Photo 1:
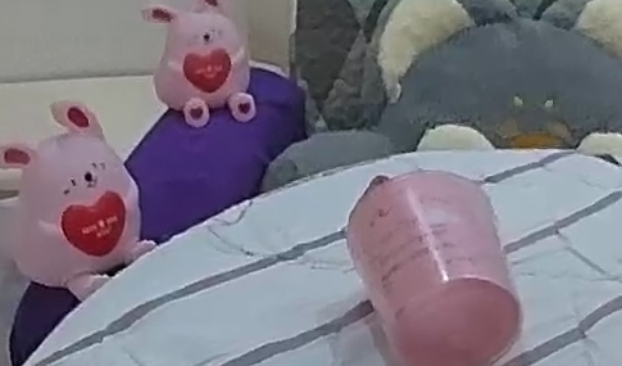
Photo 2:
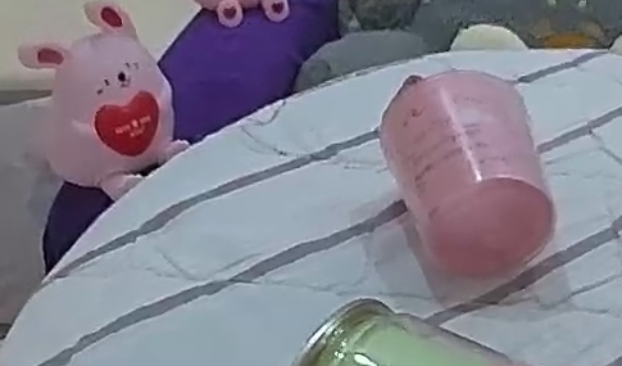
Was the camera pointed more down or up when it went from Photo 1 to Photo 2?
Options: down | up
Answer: down
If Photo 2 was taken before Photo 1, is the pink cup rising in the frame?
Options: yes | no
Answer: no
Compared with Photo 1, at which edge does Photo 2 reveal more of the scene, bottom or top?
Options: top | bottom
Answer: bottom
